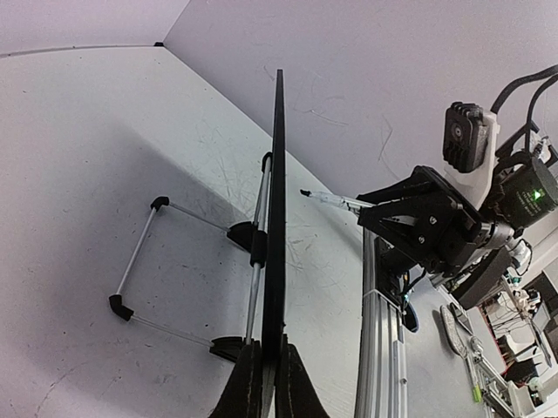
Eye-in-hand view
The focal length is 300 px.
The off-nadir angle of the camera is 61 degrees.
